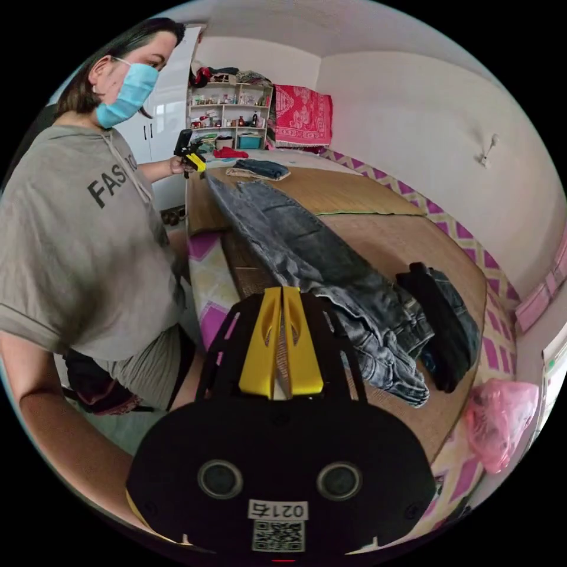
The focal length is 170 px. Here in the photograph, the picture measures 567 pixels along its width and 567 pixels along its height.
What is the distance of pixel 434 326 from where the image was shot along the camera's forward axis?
338mm

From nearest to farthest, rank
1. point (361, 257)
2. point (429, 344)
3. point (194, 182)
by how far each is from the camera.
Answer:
point (429, 344) → point (361, 257) → point (194, 182)

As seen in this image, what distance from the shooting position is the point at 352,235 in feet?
2.252

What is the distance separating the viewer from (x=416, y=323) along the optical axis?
1.192 ft

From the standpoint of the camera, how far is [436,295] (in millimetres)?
376

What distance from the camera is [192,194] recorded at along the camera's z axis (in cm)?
72.9

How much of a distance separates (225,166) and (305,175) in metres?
0.686

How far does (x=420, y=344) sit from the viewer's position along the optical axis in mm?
338

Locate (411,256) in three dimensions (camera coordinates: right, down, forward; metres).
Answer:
(0.621, -0.157, 0.692)

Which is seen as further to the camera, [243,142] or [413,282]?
[243,142]

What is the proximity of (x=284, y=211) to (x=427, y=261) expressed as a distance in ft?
2.548

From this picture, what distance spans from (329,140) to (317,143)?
22.8cm

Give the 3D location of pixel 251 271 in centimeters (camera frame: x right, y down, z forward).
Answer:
(-9.6, -4.5, 45.5)

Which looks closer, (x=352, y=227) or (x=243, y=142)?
(x=352, y=227)

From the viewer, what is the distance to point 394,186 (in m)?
1.538

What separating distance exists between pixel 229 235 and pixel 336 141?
268.8 centimetres

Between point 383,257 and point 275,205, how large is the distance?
51.5cm

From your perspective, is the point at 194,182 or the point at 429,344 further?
the point at 194,182

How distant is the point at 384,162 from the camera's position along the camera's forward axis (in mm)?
1511

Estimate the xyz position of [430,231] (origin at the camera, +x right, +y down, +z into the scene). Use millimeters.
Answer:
(1183, -463, 1032)

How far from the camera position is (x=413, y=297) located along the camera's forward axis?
1.356ft

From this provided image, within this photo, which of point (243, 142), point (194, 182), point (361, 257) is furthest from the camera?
point (243, 142)

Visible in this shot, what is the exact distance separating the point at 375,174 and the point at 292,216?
191.4 cm
